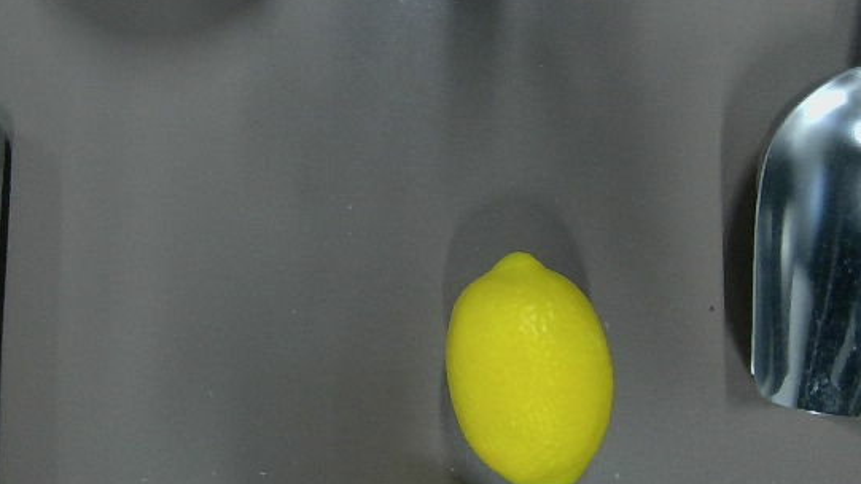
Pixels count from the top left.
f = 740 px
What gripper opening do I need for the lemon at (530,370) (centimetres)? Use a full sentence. Edge to edge, the lemon at (530,370) spans 6.9 cm.
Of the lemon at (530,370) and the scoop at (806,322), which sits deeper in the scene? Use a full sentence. Of the lemon at (530,370) and the scoop at (806,322), the one sitting further away is the scoop.
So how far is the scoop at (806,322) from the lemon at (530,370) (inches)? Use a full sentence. The scoop at (806,322) and the lemon at (530,370) sit about 5.3 in from each other.
